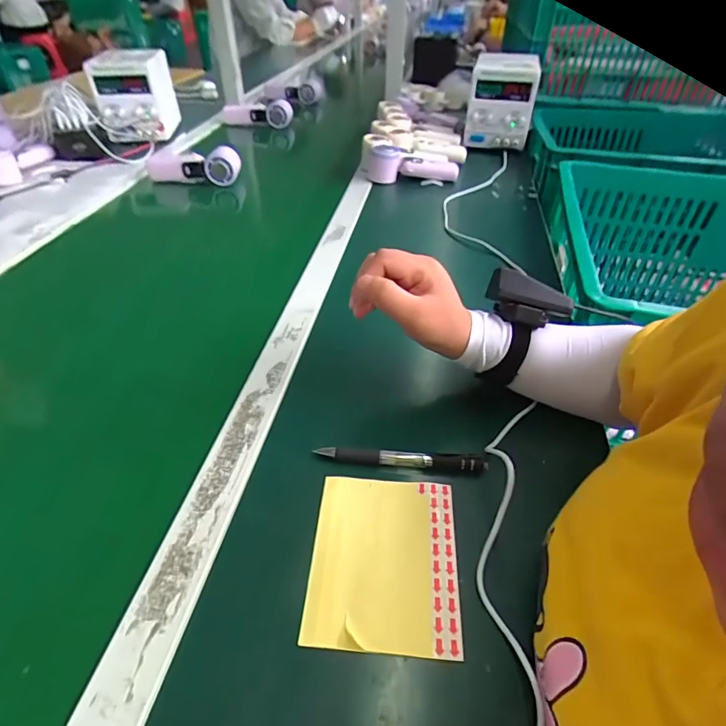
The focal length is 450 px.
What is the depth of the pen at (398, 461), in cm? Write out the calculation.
Edge pixels: (316, 455), (486, 466)
Physical size parallel to the image plane ~ 14.3 cm
Size in the image = sqrt((486 - 316)**2 + (466 - 455)**2) = 170 px
Depth = focal length * physical size / size in the image = 450 * 14.3 / 170 = 37.9 cm
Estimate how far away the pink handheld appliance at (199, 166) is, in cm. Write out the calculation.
Edge pixels: (145, 166), (242, 166)
Physical size parallel to the image plane ~ 18.2 cm
Size in the image = 242 - 145 = 97 px
Depth = focal length * physical size / size in the image = 450 * 18.2 / 97 = 84.4 cm
